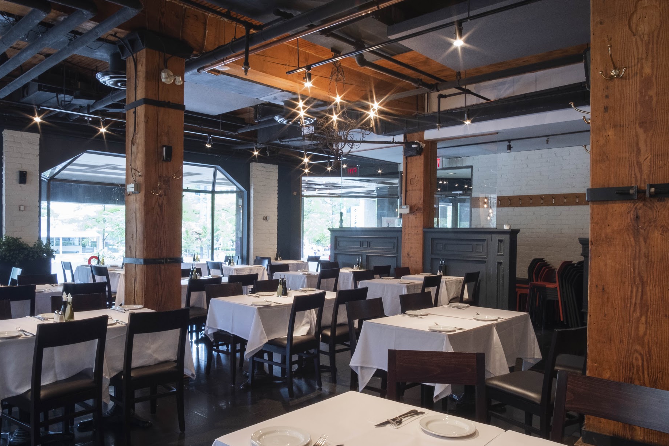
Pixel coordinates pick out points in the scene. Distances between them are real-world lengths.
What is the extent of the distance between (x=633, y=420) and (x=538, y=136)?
8.54m

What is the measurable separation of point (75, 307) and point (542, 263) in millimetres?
8058

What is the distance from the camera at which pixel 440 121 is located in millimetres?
9089

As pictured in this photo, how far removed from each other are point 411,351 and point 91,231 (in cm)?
1061

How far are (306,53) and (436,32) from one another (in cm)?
232

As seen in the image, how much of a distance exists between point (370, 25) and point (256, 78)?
76.4 inches

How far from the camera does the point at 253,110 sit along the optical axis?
35.6ft

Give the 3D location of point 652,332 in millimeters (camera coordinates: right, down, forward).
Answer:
(1393, 484, 2300)

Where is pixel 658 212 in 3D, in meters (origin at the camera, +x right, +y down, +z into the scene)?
(1.42, -0.04, 2.33)

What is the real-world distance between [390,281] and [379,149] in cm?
440

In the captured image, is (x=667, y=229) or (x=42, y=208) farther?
(x=42, y=208)

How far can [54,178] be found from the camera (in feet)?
34.7

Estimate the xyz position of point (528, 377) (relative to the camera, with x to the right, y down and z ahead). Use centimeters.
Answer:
(137, 109, 366)

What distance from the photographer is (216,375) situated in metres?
5.32

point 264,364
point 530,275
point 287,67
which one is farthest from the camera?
point 530,275

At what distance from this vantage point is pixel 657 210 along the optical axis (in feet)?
7.65

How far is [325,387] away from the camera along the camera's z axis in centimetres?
496

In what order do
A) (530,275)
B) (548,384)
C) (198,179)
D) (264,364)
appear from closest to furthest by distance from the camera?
1. (548,384)
2. (264,364)
3. (530,275)
4. (198,179)

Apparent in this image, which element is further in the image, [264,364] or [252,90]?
[252,90]

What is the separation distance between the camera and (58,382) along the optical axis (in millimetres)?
3352

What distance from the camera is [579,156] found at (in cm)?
1081

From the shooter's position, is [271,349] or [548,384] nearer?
[548,384]

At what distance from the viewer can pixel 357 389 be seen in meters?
4.25
